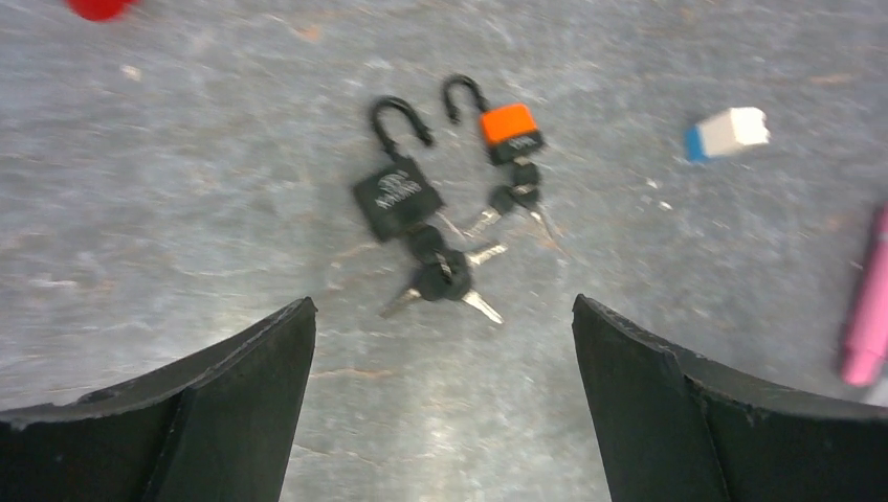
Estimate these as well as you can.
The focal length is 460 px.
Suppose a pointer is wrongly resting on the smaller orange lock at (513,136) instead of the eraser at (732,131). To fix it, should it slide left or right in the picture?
Right

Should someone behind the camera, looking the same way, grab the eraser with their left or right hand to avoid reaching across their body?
Right

